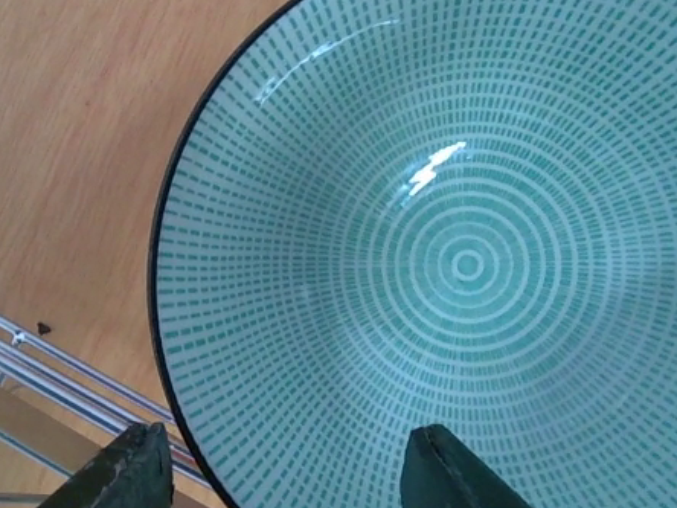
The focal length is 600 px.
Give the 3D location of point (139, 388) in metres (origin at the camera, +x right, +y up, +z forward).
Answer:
(-0.072, -0.049, 0.211)

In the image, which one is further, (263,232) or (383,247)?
(383,247)

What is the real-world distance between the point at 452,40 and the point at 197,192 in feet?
0.179

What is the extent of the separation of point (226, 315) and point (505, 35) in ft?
0.238

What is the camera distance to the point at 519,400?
132 mm

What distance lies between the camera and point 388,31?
0.106m

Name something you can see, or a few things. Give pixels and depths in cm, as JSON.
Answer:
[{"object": "green bowl", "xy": [470, 266], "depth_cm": 14.0}]

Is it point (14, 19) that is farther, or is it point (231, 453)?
point (14, 19)

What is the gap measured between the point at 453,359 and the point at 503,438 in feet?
0.063

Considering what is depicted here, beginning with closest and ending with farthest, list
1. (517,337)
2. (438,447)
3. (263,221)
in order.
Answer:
(438,447), (263,221), (517,337)

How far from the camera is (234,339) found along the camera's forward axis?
110mm

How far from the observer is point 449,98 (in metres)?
0.123

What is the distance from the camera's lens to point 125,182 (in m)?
0.211

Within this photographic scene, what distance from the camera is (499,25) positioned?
110mm

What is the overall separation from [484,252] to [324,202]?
0.131 ft

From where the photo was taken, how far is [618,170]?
0.124m

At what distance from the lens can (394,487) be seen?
11.8 centimetres

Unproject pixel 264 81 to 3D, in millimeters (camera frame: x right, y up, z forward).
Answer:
(-13, 30, 102)
